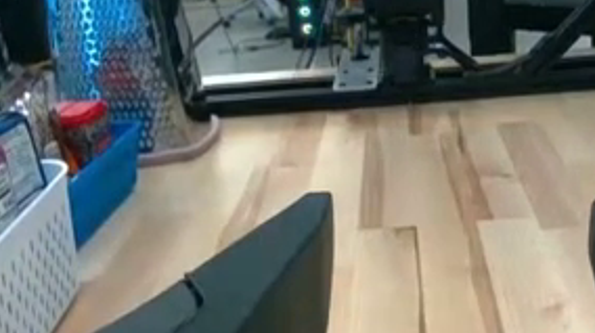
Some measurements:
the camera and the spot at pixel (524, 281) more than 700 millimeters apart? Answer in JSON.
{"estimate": false}
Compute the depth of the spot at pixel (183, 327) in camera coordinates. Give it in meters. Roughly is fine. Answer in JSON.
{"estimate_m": 0.07}
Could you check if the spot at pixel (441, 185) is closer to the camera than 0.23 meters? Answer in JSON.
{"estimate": false}
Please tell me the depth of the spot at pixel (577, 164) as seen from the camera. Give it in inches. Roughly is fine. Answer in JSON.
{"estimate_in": 17}
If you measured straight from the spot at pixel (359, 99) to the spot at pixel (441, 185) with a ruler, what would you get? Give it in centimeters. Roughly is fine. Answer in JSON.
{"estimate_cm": 18}
